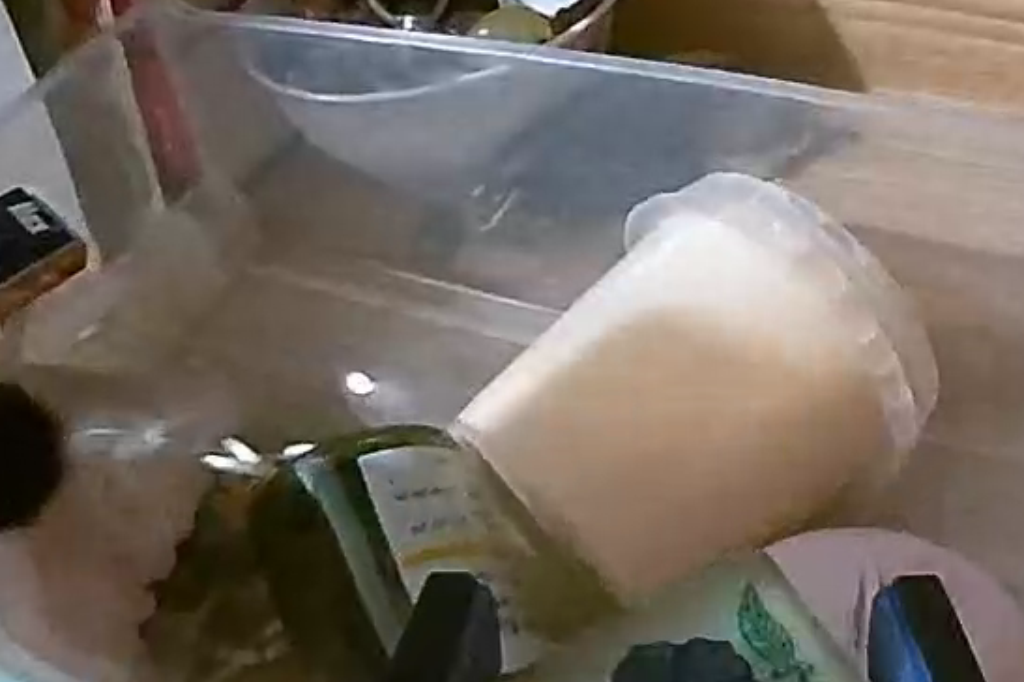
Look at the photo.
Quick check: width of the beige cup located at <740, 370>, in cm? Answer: 6.9 cm
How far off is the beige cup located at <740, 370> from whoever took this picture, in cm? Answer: 18.7 cm
